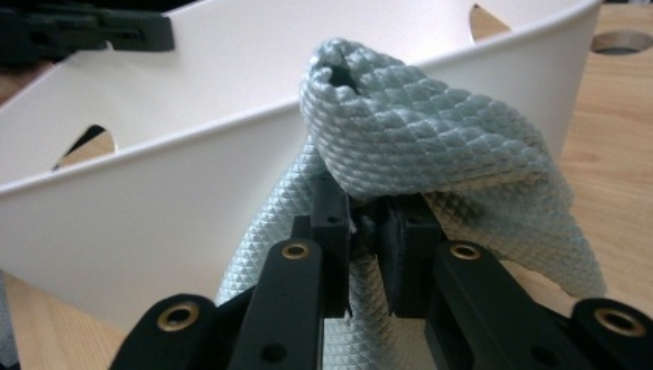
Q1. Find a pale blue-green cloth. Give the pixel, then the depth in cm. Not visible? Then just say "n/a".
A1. (434,145), 7.9 cm

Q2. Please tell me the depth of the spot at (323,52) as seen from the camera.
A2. 8.2 cm.

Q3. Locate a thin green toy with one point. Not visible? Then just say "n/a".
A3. n/a

